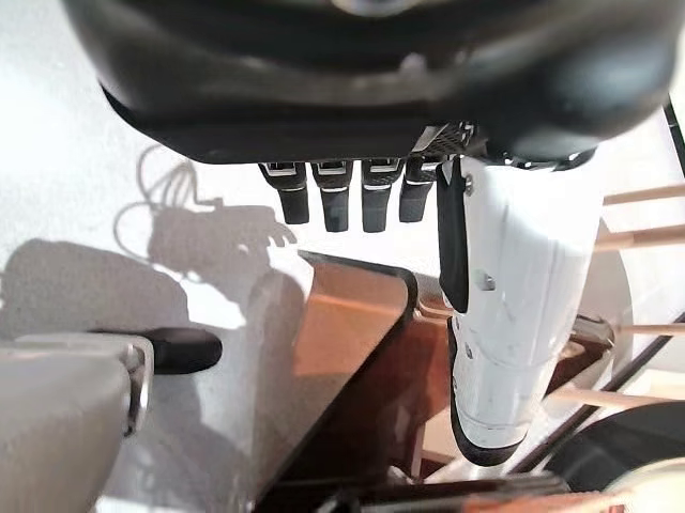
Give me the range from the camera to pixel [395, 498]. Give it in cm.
~29 centimeters
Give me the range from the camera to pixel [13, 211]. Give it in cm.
~43 centimeters
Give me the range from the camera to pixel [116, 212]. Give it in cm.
~48 centimeters
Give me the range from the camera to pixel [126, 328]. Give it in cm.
~47 centimeters
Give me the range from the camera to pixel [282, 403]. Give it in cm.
~55 centimeters
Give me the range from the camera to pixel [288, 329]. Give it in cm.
~57 centimeters
